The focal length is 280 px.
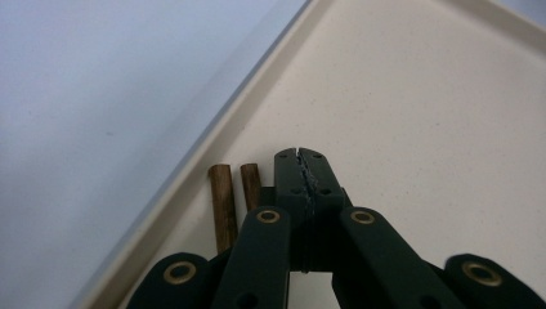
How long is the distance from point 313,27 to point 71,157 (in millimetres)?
129

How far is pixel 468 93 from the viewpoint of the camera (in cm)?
15.5

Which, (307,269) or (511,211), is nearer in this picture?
(307,269)

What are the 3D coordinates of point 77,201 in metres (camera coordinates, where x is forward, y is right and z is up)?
(0.102, -0.071, -0.018)

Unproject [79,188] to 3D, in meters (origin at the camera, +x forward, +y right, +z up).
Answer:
(0.103, -0.072, -0.013)

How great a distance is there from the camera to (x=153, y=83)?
4.92 inches

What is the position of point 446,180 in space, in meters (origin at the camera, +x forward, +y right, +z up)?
(0.131, 0.082, -0.013)

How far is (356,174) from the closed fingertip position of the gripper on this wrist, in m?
0.03

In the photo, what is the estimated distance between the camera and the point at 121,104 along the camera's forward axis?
11.9 centimetres

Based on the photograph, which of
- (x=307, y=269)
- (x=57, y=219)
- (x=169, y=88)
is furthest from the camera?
(x=169, y=88)

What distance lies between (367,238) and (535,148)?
0.15m

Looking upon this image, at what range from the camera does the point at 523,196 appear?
0.14 meters

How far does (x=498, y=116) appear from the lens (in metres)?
0.15

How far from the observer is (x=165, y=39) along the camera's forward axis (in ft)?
0.44

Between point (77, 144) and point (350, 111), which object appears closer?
point (77, 144)

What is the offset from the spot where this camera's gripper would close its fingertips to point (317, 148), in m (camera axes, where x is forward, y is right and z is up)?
(0.012, 0.010, 0.009)

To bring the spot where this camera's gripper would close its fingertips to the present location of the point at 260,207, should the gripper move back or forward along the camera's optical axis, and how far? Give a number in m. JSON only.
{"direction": "back", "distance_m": 0.042}

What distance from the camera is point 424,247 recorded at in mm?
116

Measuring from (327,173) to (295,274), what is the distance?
44mm

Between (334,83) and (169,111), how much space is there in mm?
80

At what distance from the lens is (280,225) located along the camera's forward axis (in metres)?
0.06

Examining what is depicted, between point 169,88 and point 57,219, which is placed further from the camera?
point 169,88

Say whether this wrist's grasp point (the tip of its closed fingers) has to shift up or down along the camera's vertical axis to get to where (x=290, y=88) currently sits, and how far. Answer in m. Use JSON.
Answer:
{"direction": "up", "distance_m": 0.038}

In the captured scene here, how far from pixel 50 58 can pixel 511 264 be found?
22.0 centimetres

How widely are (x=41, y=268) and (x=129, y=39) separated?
10.1 cm

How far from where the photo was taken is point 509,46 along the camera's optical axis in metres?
0.17

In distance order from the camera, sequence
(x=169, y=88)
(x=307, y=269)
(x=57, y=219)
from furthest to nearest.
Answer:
(x=169, y=88) → (x=57, y=219) → (x=307, y=269)
